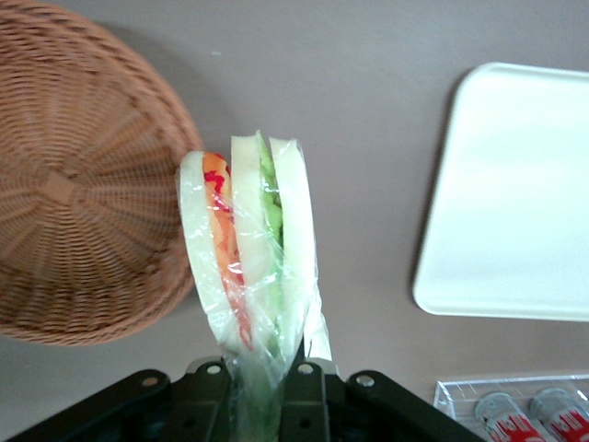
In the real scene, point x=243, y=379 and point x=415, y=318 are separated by 34.6 cm, point to point.
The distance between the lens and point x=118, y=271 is 36.2 cm.
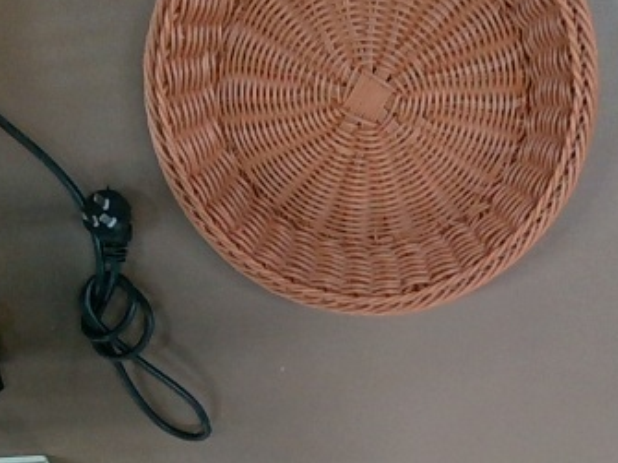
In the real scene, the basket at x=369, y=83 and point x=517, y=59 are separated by 10.1 cm, point to point.
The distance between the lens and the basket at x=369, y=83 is 50.6 cm.
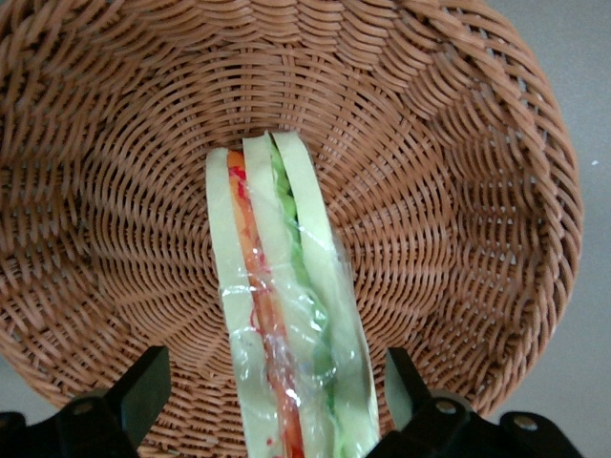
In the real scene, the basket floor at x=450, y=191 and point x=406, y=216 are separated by 2.8 cm, point to point.
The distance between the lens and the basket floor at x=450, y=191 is 20.0 cm.
